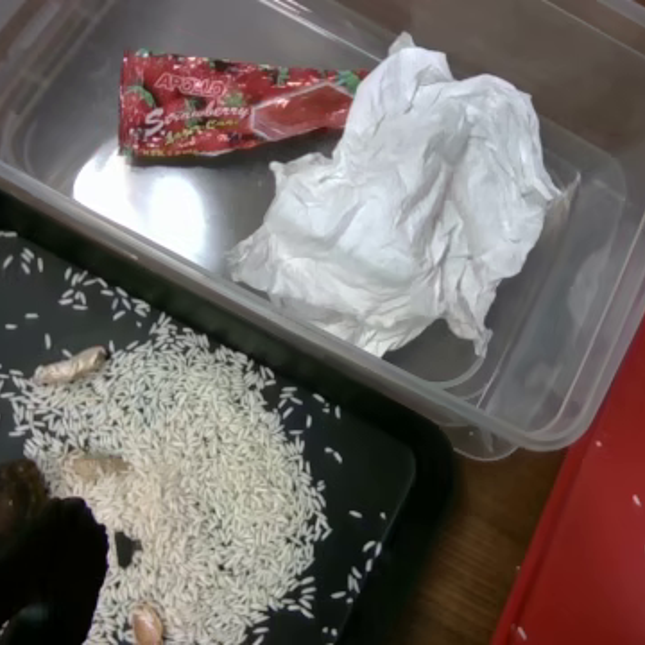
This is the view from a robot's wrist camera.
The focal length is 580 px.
- Interpolating halfway from the tissue toward the red wrapper, is the new point to the left or right of where you started? Return JSON.
- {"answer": "left"}
- Suppose each object is pasted where the other one was. Is the tissue now to the right or left of the red wrapper? Return JSON.
- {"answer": "left"}
- When a scanner sweeps this picture from top to bottom, does it reach the red wrapper later than the tissue? Return JSON.
- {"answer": "no"}
- Which is safer from a crop that removes the bottom part of the photo, the tissue or the red wrapper? Return JSON.
- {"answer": "the red wrapper"}
